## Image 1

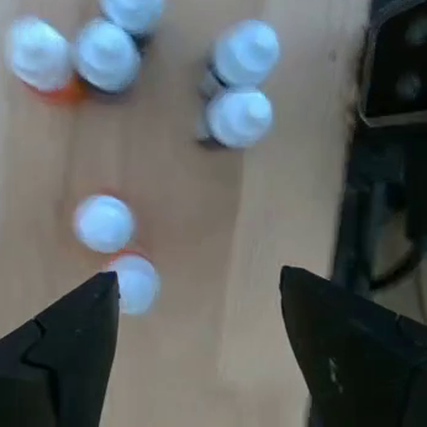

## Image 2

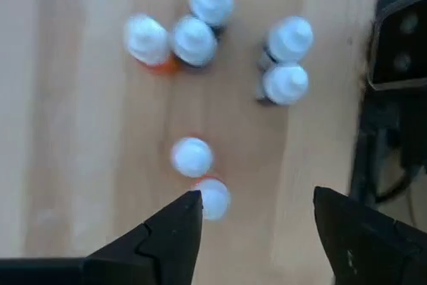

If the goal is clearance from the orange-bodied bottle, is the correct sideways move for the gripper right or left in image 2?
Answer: Right
